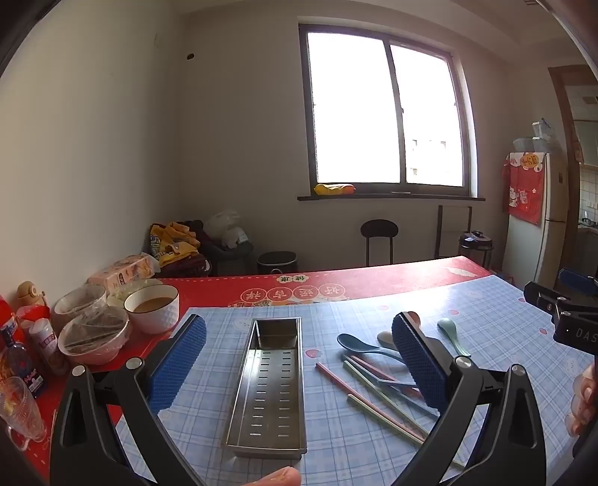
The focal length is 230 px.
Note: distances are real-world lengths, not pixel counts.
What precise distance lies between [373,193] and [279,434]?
56.01 inches

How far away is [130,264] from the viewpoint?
25.58 inches

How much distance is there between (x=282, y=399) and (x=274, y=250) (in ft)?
3.904

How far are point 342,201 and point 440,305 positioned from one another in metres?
1.014

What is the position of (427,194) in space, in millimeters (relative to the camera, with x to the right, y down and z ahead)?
(924, -384, 1413)

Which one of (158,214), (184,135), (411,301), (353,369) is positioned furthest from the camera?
(184,135)

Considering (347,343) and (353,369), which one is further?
(347,343)

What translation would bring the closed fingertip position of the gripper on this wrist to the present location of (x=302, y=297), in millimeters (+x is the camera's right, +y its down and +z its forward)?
(15, 94, 465)

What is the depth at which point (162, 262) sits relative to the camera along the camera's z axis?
815 millimetres

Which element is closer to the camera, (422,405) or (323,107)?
(422,405)

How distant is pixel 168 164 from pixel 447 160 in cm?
202.7

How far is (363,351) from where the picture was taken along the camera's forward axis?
36.1 centimetres

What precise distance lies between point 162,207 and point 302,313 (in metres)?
1.012

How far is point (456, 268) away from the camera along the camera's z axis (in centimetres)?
66.5

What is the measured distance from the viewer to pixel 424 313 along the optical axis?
1.515 ft

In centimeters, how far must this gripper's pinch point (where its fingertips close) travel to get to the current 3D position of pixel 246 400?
25.4

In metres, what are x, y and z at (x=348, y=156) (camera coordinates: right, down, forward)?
(0.350, -0.626, 1.460)

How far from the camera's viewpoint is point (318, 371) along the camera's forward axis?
341 millimetres

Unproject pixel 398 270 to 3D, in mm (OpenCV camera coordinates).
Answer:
(337, 73, 715)

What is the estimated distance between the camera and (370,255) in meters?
1.452

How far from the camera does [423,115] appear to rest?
54.58 inches

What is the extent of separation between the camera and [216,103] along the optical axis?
1.200 meters

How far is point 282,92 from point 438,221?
1399mm

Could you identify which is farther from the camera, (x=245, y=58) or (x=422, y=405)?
(x=245, y=58)

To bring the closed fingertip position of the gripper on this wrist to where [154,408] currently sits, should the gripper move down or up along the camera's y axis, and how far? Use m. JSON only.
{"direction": "down", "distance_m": 0.021}

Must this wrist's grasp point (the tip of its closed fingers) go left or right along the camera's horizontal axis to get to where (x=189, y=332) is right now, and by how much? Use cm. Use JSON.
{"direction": "left", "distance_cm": 4.8}

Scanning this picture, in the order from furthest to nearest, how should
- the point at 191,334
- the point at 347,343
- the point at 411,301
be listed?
the point at 411,301 → the point at 347,343 → the point at 191,334
